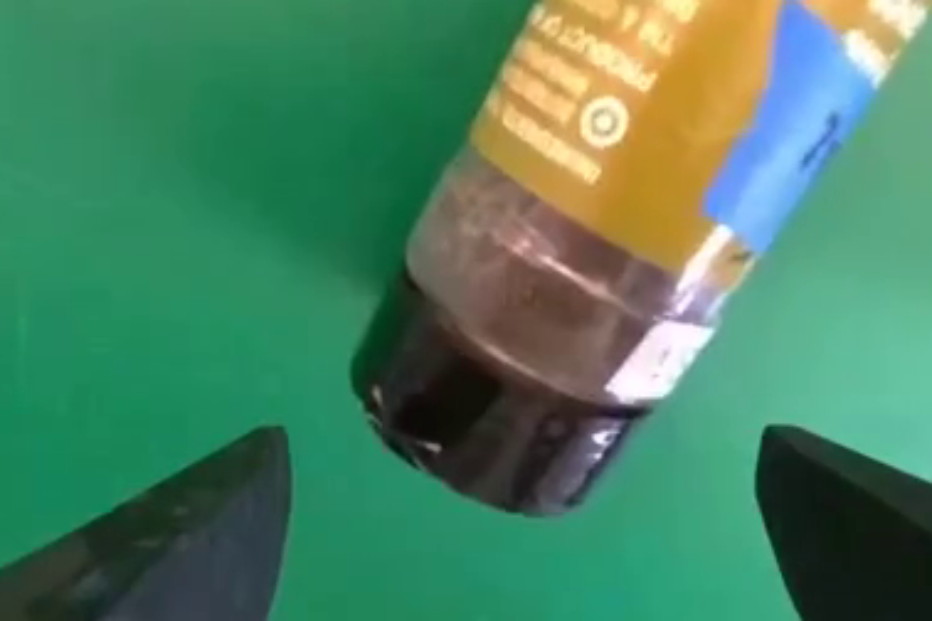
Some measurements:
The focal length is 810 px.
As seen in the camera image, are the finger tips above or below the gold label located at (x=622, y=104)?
below
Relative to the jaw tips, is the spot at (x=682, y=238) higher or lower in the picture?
higher
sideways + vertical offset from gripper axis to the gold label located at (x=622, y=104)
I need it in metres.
0.009 metres right and 0.046 metres up
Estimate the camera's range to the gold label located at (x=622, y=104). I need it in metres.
0.099 metres
